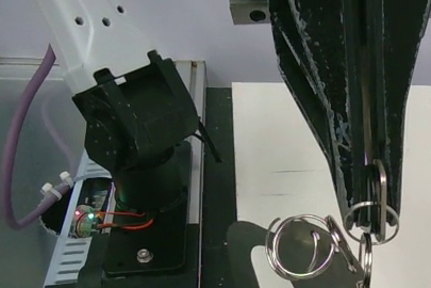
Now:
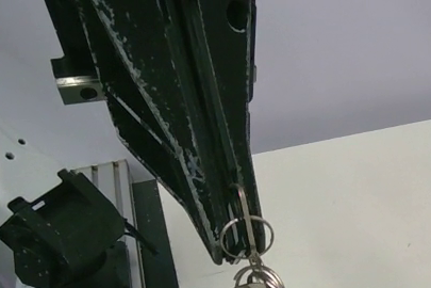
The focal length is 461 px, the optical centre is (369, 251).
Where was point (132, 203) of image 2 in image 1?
[203, 106]
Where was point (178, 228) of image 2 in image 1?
[245, 142]
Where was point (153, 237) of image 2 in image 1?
[220, 145]
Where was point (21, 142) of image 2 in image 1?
[120, 10]
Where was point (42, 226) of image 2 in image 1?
[121, 105]
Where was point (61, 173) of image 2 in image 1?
[151, 54]
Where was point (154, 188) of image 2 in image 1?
[228, 97]
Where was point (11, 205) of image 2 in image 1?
[96, 75]
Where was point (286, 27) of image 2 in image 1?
out of view
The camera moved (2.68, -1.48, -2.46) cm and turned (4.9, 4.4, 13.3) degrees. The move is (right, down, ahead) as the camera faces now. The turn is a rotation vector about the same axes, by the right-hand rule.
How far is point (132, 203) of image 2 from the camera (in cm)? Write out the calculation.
Match in image 1: (203, 106)
Lens distortion: small
With the camera's turn undone = (203, 106) rotated by (-4.9, -4.4, -13.3) degrees = (141, 190)
Parallax in y = 190 - 203 = -13 px
Pixels from centre = 190 - 251 = -61 px
Depth = (focal length · move down - pixels from centre · move ahead) / parallax = (461 · (-1.48) - (-61) · (-2.46)) / (-13) = (-682.28 - 150.06) / (-13) = -832.34 / (-13) = 64.0 cm
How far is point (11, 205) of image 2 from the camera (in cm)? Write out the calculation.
Match in image 1: (96, 75)
Lens distortion: too large to triangulate
Depth ≈ 37.7 cm
